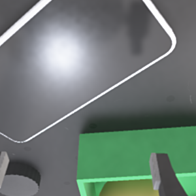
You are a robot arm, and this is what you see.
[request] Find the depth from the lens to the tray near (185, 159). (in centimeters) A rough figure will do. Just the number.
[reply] 19
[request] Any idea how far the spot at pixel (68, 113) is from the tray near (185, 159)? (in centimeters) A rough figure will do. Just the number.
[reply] 9
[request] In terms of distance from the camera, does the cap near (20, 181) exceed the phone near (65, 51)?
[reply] Yes
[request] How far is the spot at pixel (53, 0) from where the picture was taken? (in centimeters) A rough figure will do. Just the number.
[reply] 13
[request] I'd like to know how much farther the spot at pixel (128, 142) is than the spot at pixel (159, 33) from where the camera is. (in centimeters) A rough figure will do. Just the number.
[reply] 6
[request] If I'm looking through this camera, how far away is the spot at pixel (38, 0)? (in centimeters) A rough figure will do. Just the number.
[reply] 14
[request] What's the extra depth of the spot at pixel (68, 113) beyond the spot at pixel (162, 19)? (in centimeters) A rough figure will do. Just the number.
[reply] 5
